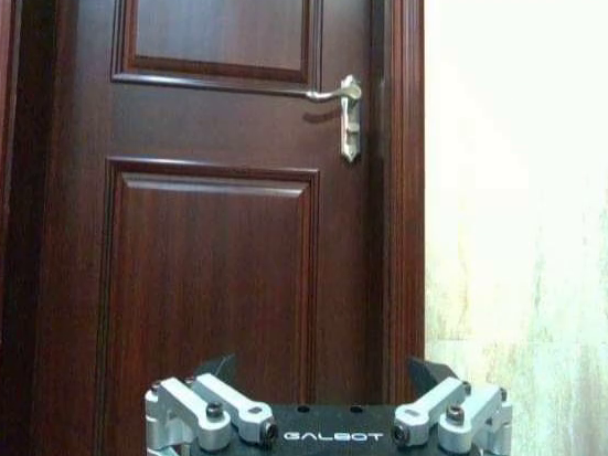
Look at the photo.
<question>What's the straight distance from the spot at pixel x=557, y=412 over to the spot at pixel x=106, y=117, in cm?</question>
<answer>My estimate is 100.7 centimetres.</answer>
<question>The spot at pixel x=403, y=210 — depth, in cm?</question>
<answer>Maybe 67.7 centimetres.</answer>
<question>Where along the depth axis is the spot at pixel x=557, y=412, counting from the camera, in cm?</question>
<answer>It's roughly 68.4 centimetres from the lens.</answer>
